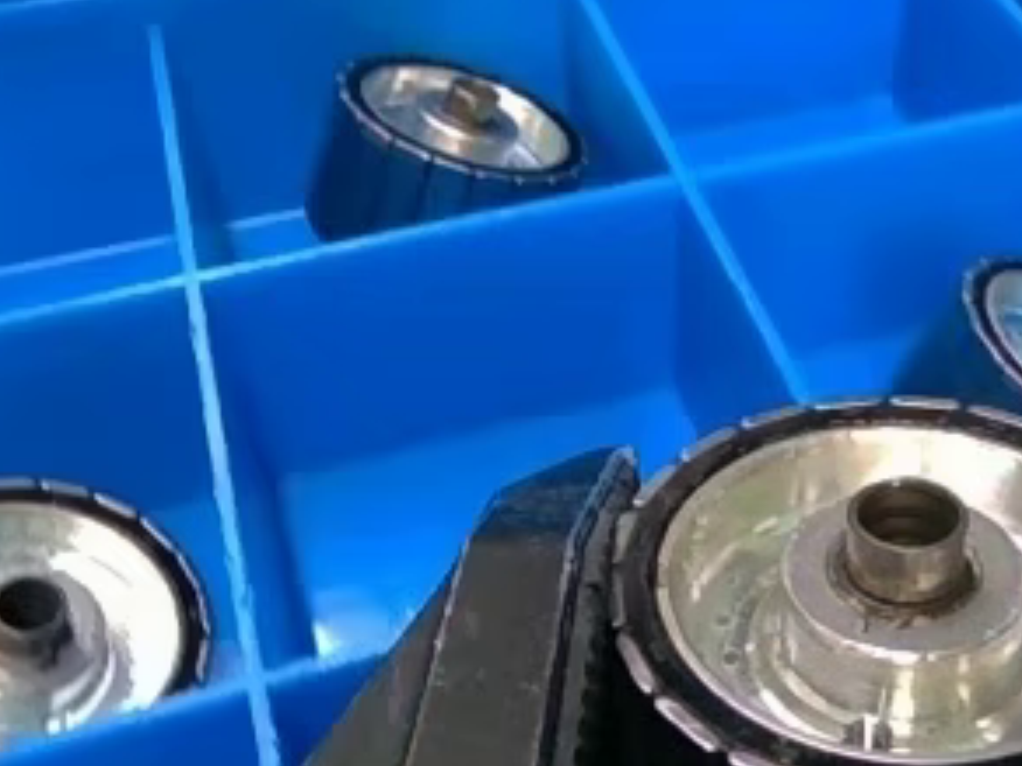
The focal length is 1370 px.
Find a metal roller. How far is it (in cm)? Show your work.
Location: (432, 141)
Edges: (325, 157), (550, 108)
Apparent size = √((550 - 325)² + (157 - 108)²) = 230 px
Actual size ≈ 3.0 cm
Depth = focal length · actual size / apparent size = 1370 · 3.0 / 230 = 17.9 cm
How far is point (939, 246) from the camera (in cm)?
17.4
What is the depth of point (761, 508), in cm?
8.6
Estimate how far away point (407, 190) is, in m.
0.168
